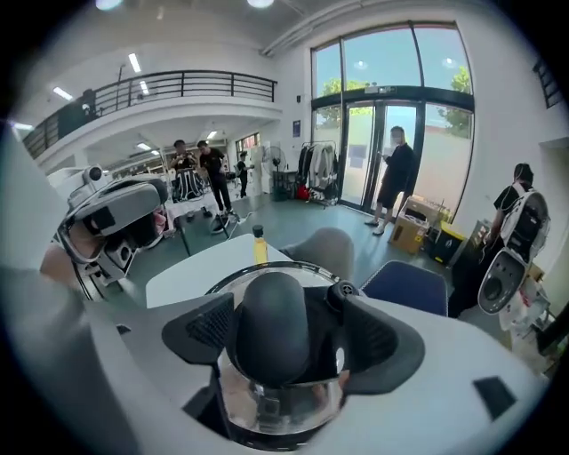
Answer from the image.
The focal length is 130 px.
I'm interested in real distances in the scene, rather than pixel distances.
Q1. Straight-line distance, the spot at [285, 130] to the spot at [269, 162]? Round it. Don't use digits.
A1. one hundred forty centimetres

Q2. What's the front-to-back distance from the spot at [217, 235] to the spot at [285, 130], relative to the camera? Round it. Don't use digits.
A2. one hundred eighty-six centimetres

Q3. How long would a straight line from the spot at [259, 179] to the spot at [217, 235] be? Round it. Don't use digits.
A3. four hundred seven centimetres

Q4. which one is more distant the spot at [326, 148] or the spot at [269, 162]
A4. the spot at [269, 162]

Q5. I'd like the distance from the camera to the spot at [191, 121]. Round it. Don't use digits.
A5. three hundred thirty-seven centimetres

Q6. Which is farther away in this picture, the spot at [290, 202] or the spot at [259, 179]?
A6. the spot at [259, 179]

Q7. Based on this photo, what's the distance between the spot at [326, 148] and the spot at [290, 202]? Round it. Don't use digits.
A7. two hundred three centimetres

